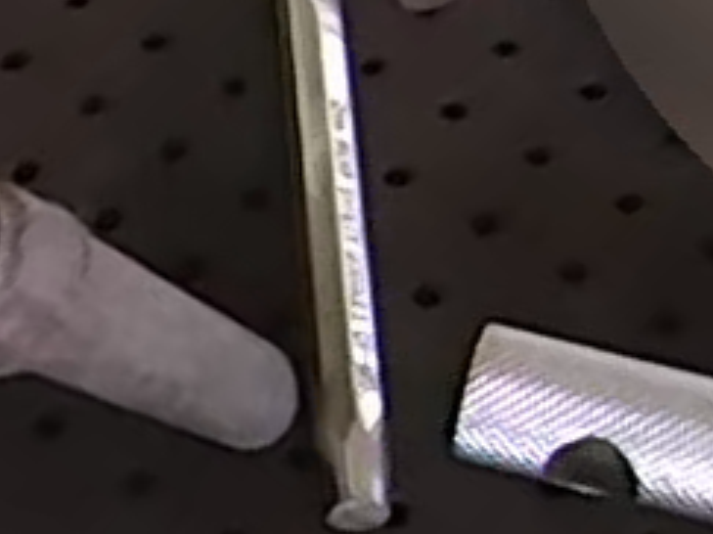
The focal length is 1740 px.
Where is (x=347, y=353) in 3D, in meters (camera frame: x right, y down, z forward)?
(-0.001, 0.012, 0.245)

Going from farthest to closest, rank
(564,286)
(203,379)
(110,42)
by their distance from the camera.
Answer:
(110,42), (564,286), (203,379)

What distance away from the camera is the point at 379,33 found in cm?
29.0

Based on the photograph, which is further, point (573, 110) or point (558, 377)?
point (573, 110)

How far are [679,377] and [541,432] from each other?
0.020m

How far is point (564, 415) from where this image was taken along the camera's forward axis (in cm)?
23.2

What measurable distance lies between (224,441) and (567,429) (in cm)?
4.8

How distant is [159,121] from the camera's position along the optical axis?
0.279m

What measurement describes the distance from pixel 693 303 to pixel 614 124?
0.119 ft

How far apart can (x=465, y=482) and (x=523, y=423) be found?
0.045 feet

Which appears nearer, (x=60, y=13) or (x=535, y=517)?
(x=535, y=517)

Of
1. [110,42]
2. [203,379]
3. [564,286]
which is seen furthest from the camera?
[110,42]

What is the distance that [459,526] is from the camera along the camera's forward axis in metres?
0.240

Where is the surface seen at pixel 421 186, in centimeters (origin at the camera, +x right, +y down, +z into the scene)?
(1.0, -1.3, 27.3)

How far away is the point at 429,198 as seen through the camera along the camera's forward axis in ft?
0.889

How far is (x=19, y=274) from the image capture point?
20.3cm

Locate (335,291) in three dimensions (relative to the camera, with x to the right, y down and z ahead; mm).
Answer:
(-3, 4, 250)

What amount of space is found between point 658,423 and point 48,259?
3.26 inches

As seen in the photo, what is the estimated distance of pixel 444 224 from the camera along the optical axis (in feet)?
0.881

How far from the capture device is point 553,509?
0.787 ft

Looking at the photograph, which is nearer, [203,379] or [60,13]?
[203,379]

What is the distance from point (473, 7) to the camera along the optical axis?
0.957ft

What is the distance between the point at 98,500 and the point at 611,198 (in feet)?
0.299
